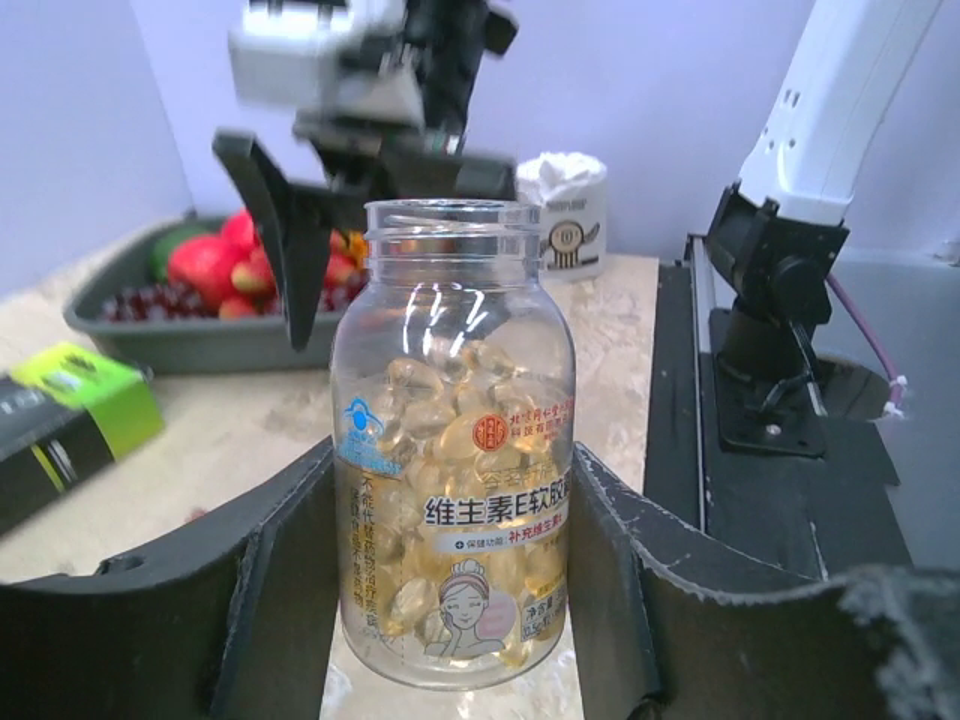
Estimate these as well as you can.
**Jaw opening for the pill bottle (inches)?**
1.8 inches

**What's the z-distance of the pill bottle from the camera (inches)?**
4.1 inches

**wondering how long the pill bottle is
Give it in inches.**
3.6 inches

